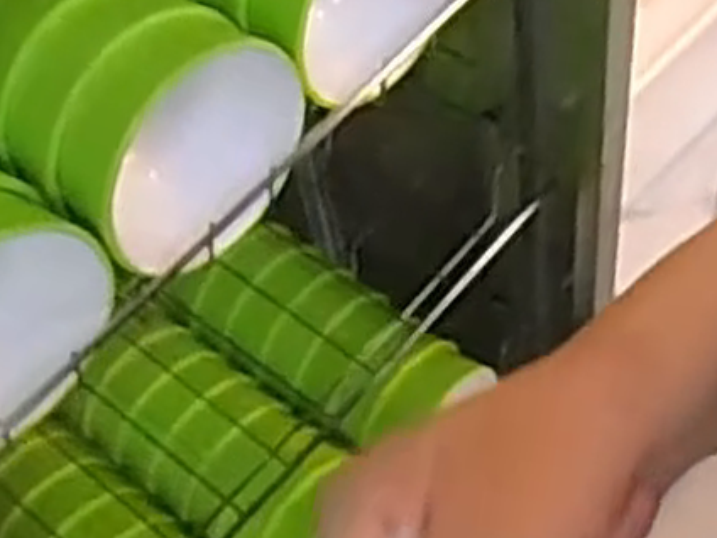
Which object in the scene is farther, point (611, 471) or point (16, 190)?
point (16, 190)

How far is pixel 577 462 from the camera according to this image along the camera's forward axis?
0.371m

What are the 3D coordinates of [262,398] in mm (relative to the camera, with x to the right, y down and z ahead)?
(-69, 94, 987)

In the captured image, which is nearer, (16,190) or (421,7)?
(16,190)

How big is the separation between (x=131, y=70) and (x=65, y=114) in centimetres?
3.2

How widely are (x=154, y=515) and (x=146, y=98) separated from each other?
1.606 feet

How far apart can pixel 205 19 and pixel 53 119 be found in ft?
0.247

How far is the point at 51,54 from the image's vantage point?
1.837 feet

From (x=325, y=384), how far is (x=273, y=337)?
0.050 metres

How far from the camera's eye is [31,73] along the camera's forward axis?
55.9 centimetres

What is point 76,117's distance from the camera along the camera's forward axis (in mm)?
542

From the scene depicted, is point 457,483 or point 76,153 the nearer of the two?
point 457,483

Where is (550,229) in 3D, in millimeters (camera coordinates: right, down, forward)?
(145, -30, 1000)

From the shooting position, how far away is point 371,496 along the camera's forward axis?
14.52 inches

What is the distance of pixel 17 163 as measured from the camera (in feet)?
1.868

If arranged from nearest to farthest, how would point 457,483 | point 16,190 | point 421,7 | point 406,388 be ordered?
1. point 457,483
2. point 16,190
3. point 421,7
4. point 406,388

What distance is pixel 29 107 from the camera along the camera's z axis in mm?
563

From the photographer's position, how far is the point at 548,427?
1.226 ft

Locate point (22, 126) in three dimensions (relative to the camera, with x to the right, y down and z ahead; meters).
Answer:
(-0.138, -0.059, 0.564)

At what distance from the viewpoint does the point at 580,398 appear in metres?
0.376

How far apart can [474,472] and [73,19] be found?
11.41 inches

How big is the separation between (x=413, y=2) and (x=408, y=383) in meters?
0.395

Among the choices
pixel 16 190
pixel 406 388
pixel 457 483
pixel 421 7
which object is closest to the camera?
pixel 457 483
